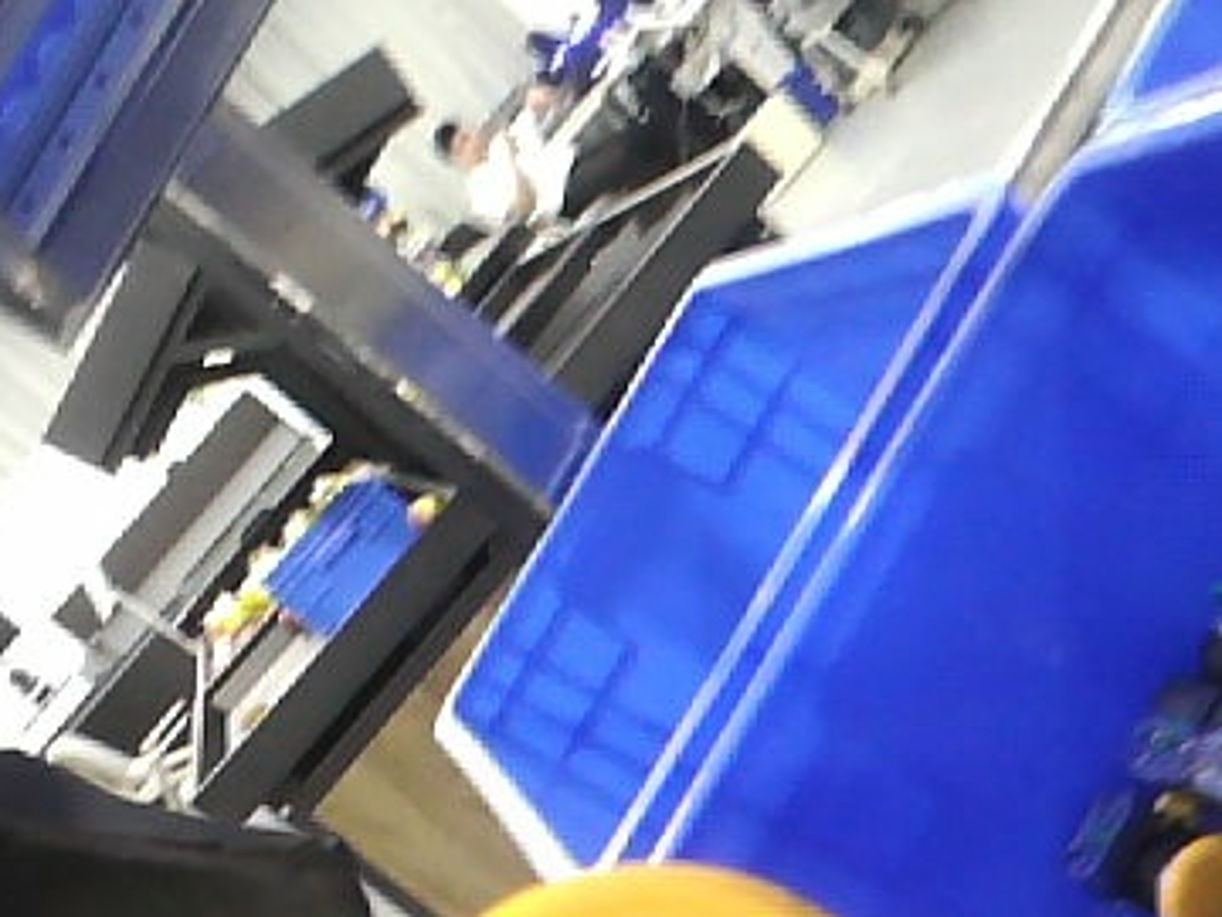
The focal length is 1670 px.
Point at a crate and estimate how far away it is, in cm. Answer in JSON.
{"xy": [717, 480], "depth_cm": 103.5}
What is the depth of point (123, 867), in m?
0.30
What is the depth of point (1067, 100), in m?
0.76
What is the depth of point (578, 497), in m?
1.02
